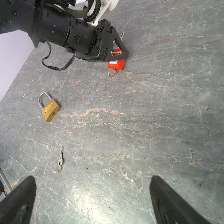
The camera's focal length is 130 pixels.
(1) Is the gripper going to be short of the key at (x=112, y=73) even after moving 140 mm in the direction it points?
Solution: yes
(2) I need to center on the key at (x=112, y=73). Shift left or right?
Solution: right
